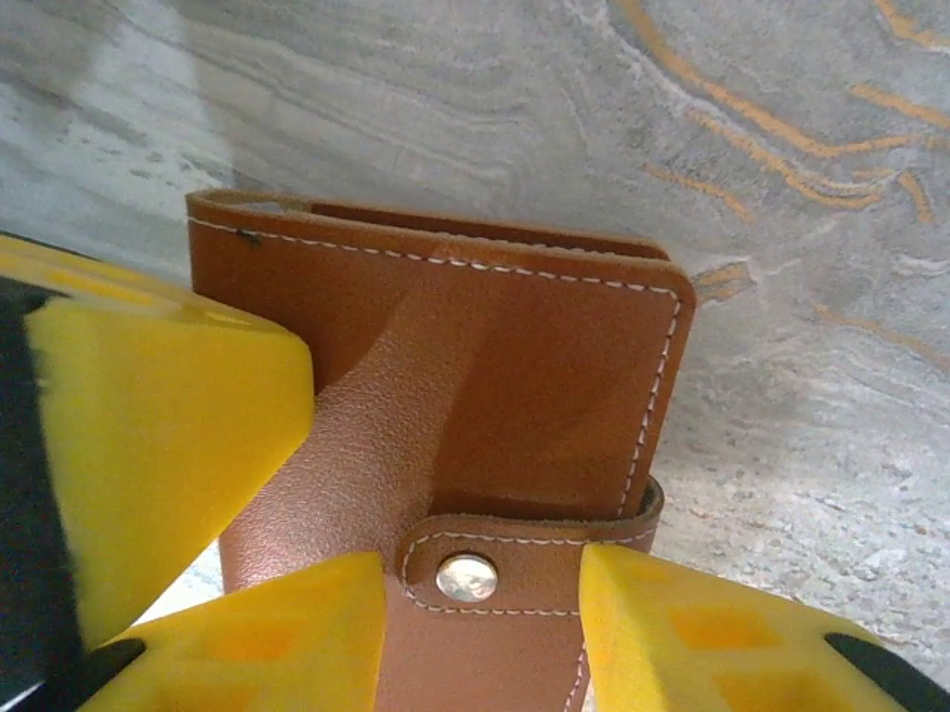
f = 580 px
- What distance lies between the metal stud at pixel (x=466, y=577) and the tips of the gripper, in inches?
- 0.1 inches away.
